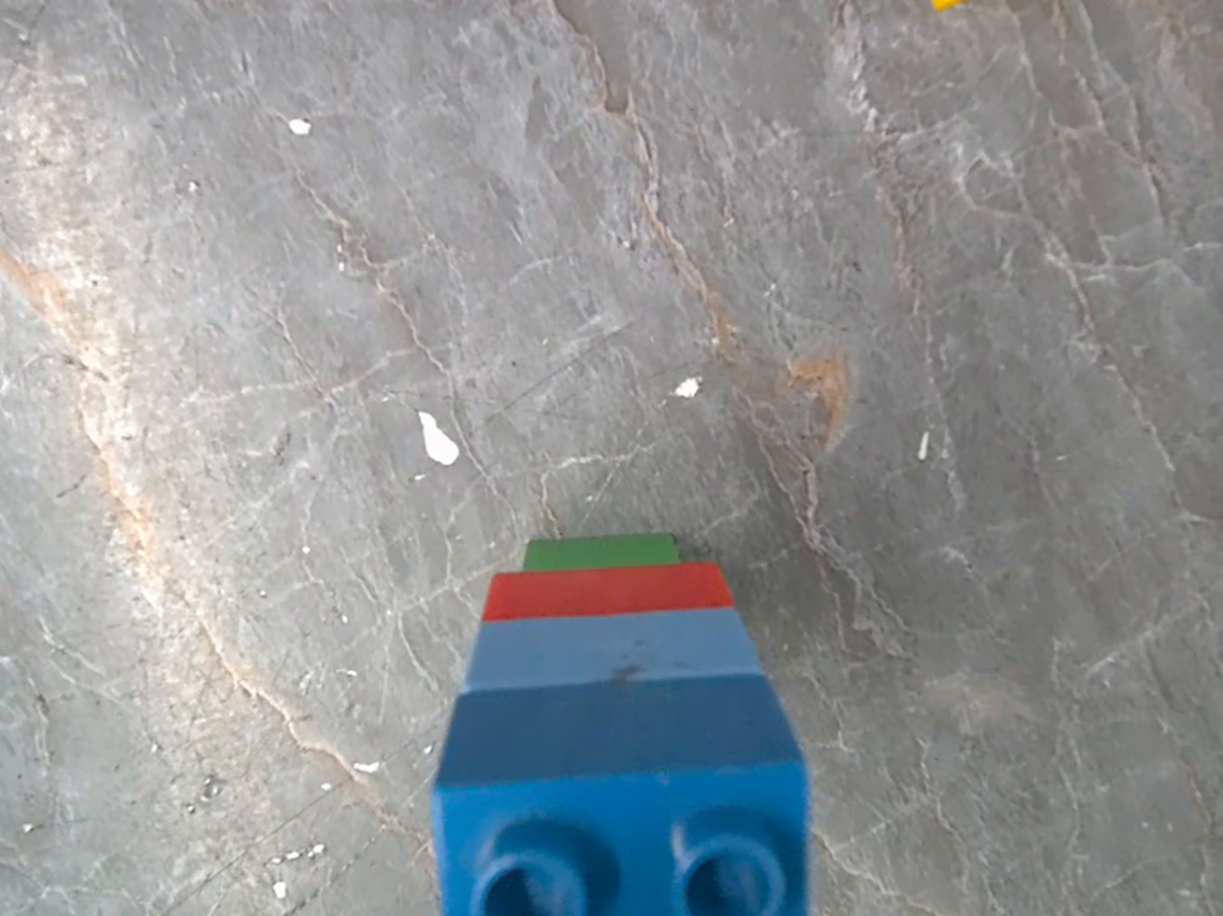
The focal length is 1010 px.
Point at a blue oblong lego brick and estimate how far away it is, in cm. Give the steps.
Pixel: (633, 646)
Edge pixels: (471, 657), (751, 639)
Apparent size = sqrt((751 - 471)^2 + (657 - 639)^2) = 281 px
Actual size ≈ 3.1 cm
Distance from the camera = focal length * actual size / apparent size = 1010 * 3.1 / 281 = 11.1 cm
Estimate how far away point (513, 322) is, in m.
0.21
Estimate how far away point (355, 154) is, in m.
0.20
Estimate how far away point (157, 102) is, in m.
0.20
